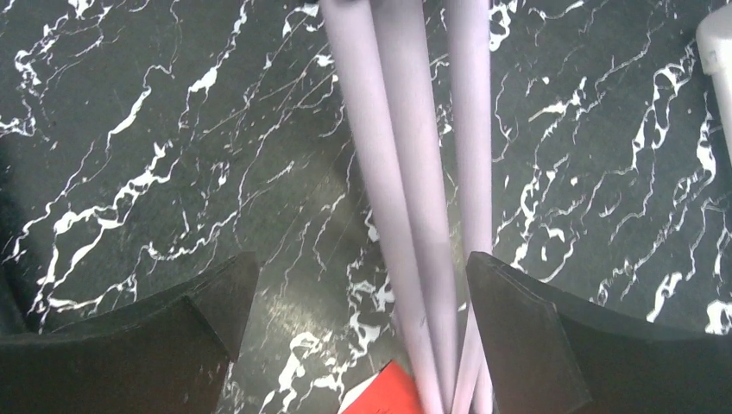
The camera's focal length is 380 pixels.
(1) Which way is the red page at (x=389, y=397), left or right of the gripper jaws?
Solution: right
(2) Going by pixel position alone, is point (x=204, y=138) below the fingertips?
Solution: no
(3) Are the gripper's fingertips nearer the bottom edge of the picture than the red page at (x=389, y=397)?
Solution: no
